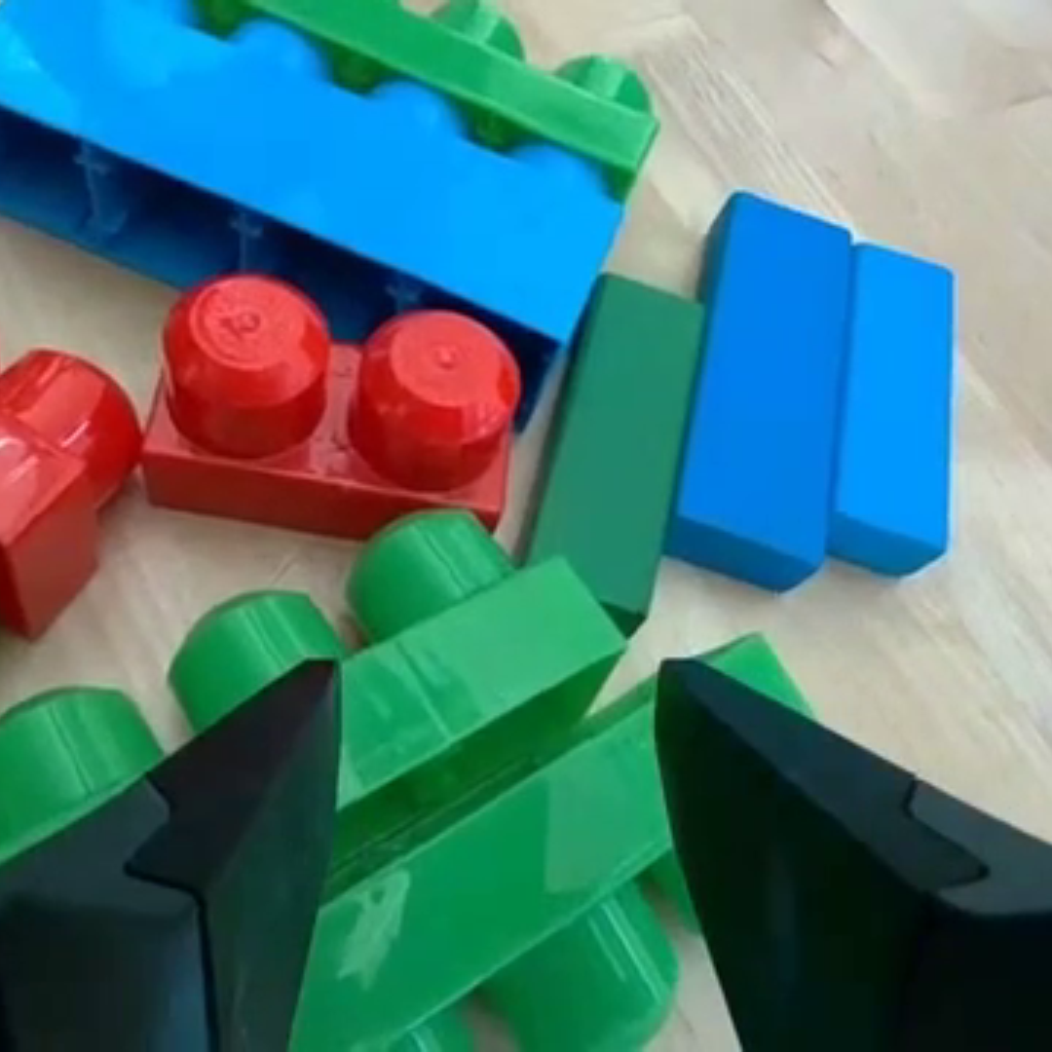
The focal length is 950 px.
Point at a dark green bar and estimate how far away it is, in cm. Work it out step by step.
Pixel: (615, 451)
Endpoints: (549, 437), (677, 468)
Span in pixels = sqrt((677 - 549)^2 + (468 - 437)^2) = 132 px
Physical span ≈ 2.5 cm
Distance from the camera = focal length * physical span / span in pixels = 950 * 2.5 / 132 = 18.0 cm
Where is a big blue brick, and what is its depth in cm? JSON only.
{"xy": [273, 176], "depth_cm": 17.3}
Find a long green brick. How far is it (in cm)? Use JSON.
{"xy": [433, 702], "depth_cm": 13.5}
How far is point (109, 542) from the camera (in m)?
0.170
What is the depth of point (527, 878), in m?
0.127
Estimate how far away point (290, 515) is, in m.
0.171
